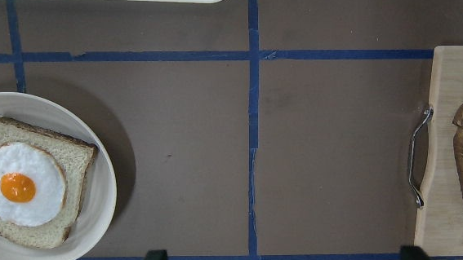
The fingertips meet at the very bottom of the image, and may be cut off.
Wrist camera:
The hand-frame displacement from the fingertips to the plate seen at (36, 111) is 23.8 cm left, 4.6 cm up and 23.8 cm forward.
